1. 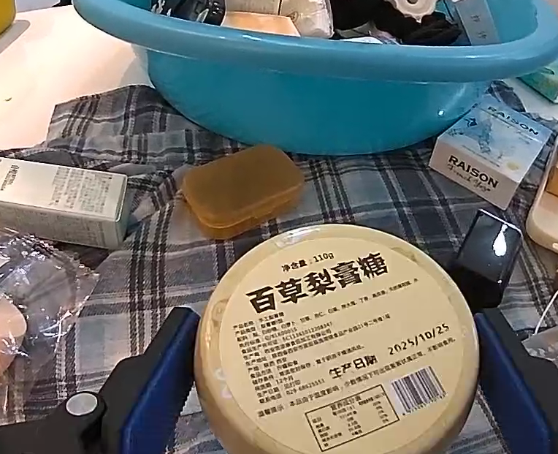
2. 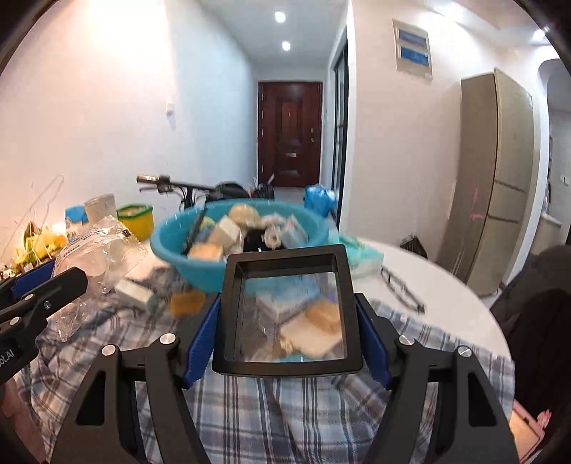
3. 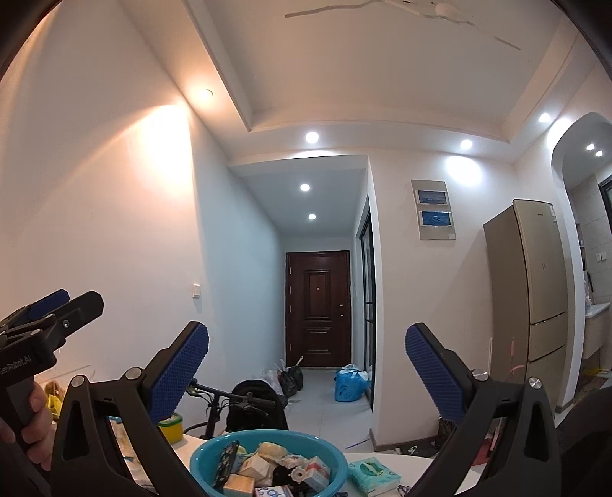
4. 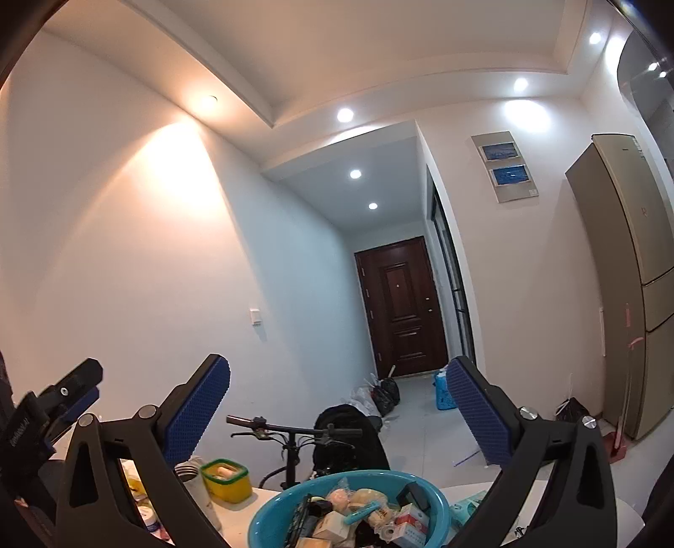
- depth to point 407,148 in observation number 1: 285 mm
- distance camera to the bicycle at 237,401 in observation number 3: 818 mm
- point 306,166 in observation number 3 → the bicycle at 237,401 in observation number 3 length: 1897 mm
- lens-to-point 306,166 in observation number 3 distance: 2042 mm
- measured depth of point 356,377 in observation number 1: 92 mm
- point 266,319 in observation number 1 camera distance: 102 mm
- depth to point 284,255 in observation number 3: 4443 mm
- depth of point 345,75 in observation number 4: 1295 mm
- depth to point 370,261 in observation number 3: 2791 mm
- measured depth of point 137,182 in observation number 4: 811 mm
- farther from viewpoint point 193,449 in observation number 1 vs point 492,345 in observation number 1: point 193,449 in observation number 1
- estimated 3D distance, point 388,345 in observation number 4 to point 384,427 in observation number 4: 1873 mm
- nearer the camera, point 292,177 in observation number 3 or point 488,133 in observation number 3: point 488,133 in observation number 3
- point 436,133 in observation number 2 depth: 1257 mm
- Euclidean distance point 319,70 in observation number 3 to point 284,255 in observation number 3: 3486 mm
